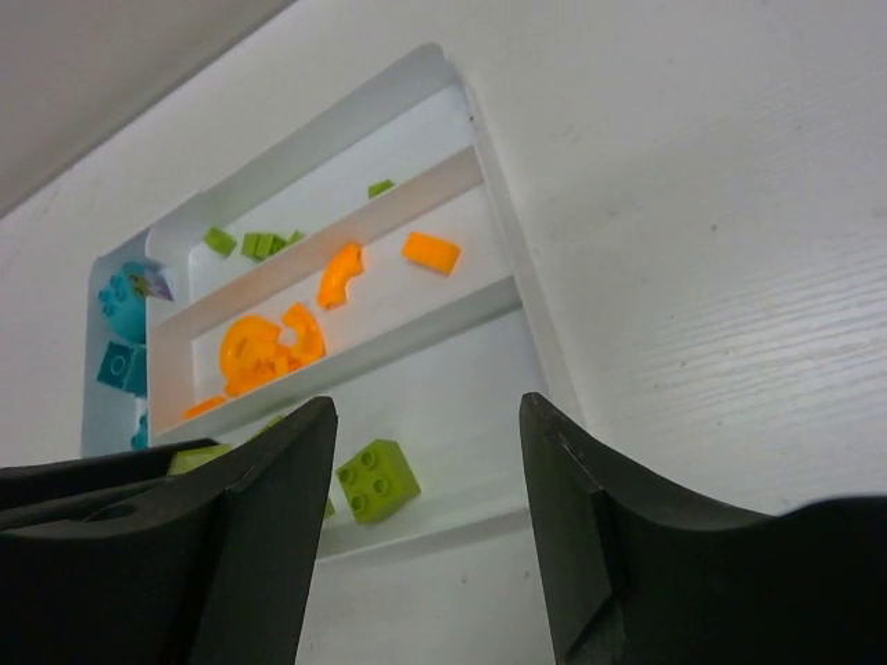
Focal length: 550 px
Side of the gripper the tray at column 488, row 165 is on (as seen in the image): right
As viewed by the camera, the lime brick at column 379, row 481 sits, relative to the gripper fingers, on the left.
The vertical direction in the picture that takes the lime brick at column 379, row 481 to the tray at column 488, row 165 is up.
